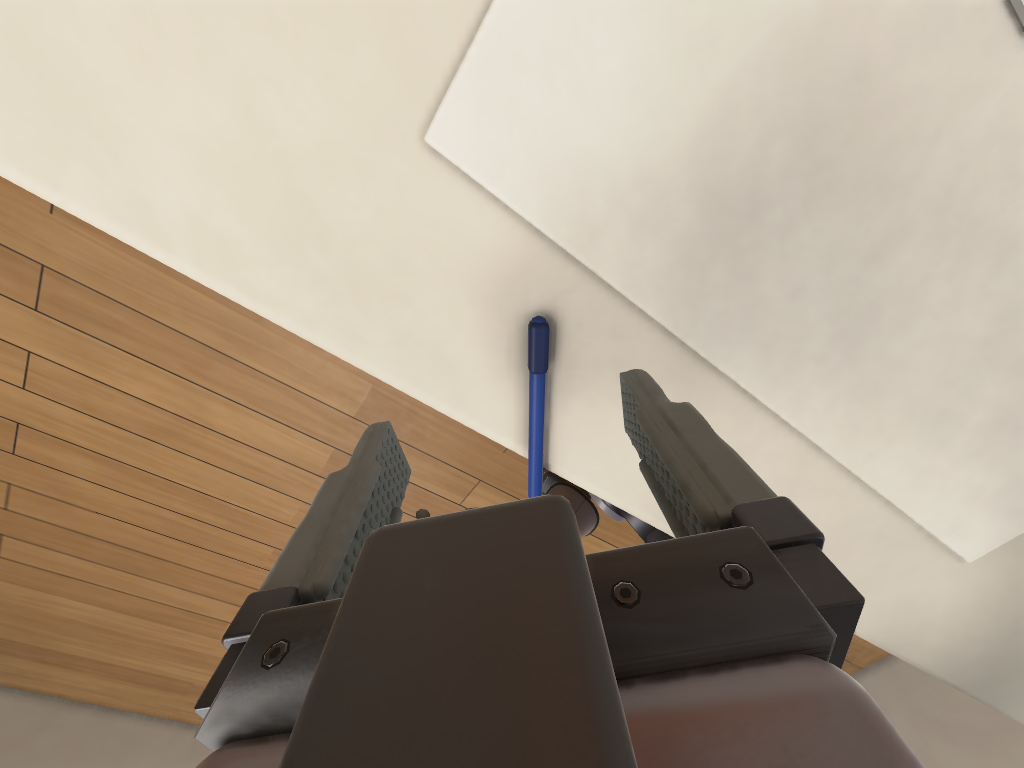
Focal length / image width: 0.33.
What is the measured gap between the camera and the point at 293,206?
19.7 centimetres

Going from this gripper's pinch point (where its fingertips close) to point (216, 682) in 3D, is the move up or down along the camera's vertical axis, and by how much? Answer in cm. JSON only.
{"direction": "down", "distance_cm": 4.1}

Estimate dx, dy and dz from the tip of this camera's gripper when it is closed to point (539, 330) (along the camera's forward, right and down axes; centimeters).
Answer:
(6.5, 1.7, -4.9)

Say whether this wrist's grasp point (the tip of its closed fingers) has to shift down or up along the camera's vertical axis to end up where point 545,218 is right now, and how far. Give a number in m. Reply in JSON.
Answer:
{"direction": "up", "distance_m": 0.106}

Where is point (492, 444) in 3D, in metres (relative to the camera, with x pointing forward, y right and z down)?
(1.158, -0.061, 0.188)

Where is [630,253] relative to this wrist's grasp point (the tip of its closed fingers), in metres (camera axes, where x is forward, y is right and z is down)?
(0.055, 0.068, -0.091)

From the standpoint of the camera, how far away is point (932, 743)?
64.73 inches

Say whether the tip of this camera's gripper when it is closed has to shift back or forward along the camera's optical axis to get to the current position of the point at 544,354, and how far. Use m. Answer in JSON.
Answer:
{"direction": "forward", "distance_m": 0.072}

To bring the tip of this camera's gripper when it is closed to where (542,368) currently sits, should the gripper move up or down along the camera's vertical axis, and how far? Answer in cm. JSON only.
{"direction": "up", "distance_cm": 2.7}

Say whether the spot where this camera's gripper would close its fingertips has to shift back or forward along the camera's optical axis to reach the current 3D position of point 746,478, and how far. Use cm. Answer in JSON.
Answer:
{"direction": "back", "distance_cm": 6.9}

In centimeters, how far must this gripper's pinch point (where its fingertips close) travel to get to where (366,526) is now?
6.6

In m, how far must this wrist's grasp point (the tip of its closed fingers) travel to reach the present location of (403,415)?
0.992

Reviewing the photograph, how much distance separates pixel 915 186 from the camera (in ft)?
0.667

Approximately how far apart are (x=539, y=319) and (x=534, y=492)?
0.136 metres

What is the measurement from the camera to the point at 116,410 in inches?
40.97

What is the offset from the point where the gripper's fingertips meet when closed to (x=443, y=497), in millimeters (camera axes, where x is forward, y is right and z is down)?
(1091, -228, 363)

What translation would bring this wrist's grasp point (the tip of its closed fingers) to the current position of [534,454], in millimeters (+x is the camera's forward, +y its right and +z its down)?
(110, 17, 34)

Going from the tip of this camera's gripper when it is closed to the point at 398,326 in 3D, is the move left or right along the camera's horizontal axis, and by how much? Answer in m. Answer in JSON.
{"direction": "left", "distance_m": 0.069}
